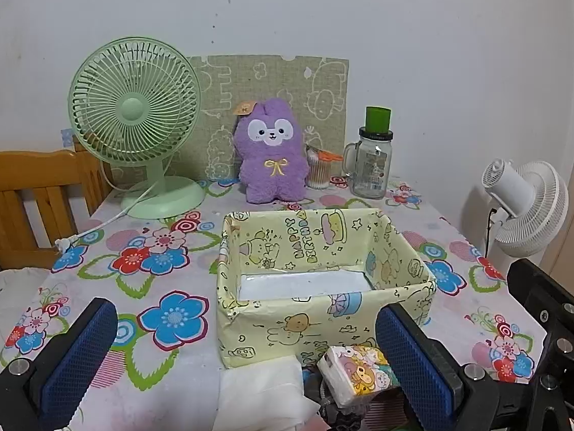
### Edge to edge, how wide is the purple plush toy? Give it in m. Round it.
approx. 0.13 m

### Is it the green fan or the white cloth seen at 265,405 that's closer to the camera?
the white cloth

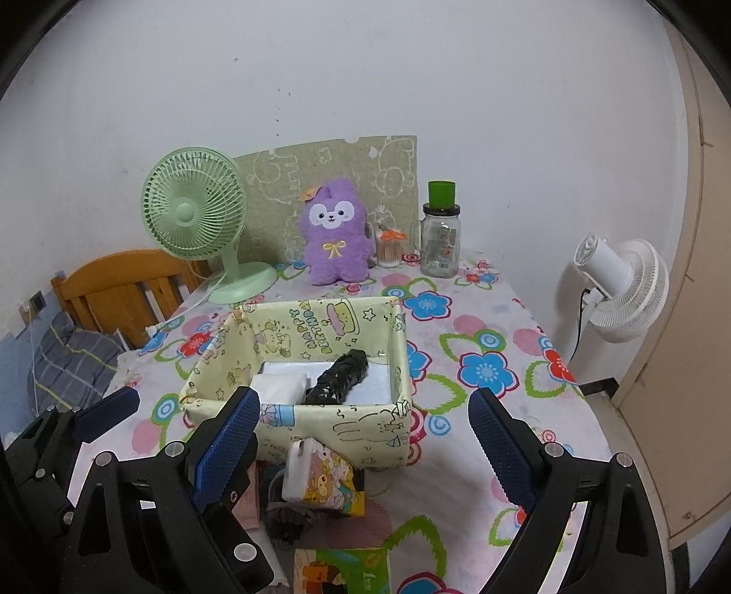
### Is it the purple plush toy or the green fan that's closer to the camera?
the green fan

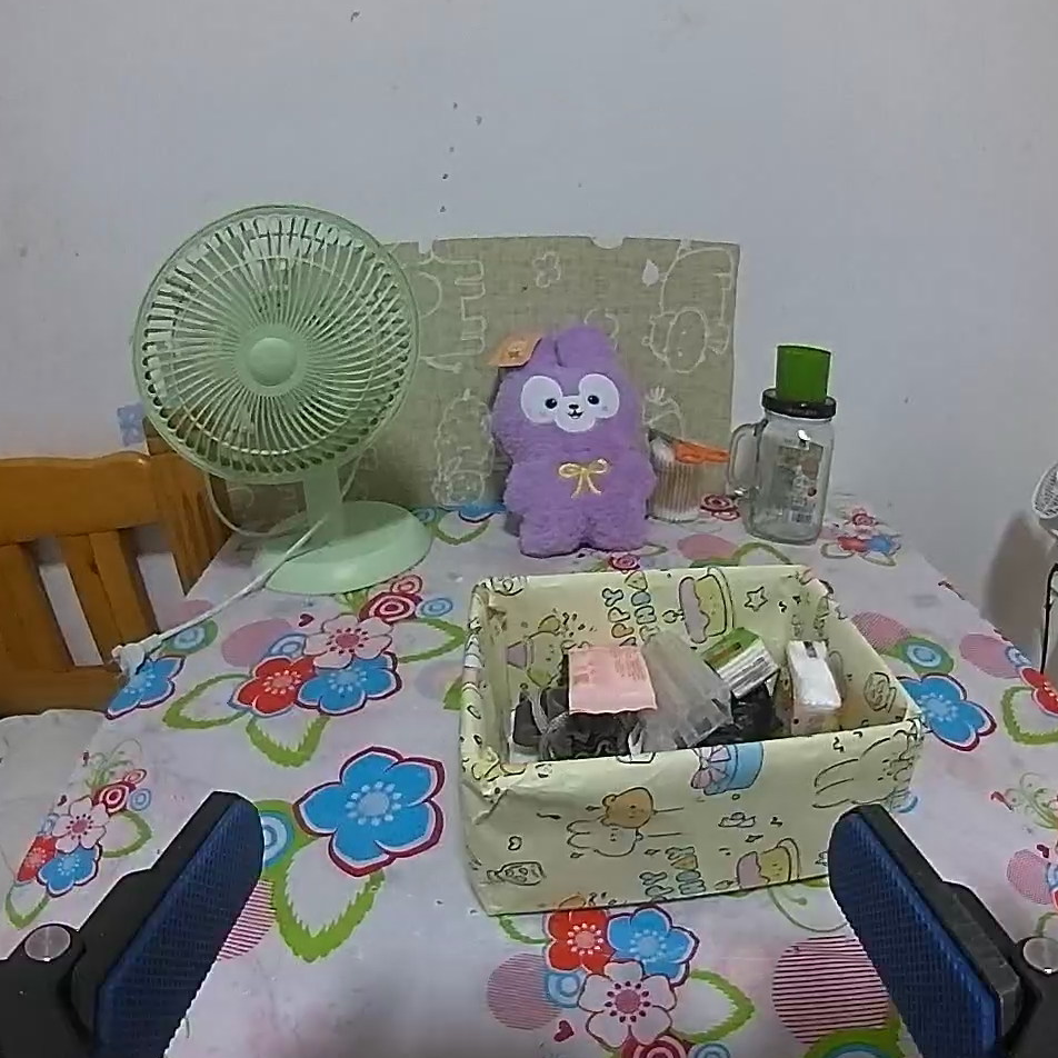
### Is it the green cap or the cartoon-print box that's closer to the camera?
the cartoon-print box

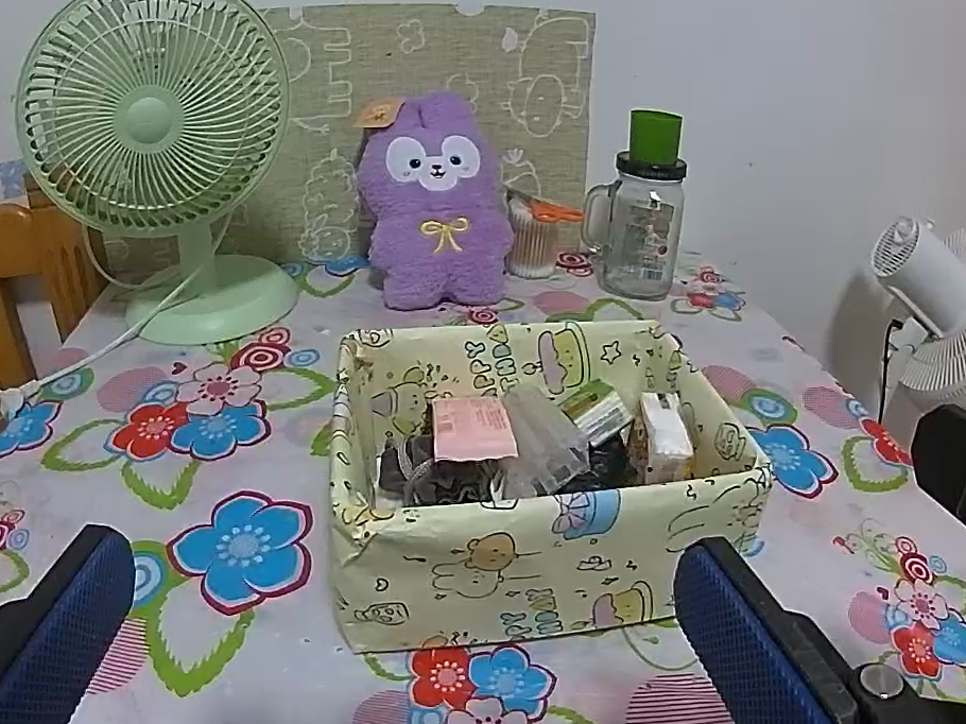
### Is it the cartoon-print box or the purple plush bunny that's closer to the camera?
the cartoon-print box

